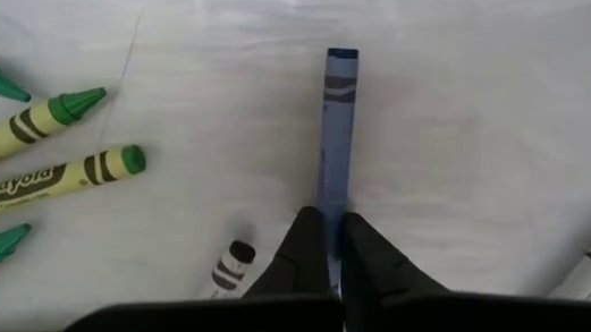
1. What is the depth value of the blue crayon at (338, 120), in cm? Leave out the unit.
9.2
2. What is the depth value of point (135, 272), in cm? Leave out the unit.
11.3
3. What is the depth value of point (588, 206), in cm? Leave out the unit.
10.5
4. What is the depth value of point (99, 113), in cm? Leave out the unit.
9.8
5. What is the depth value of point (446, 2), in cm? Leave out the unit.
9.0
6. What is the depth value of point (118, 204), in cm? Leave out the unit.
10.6
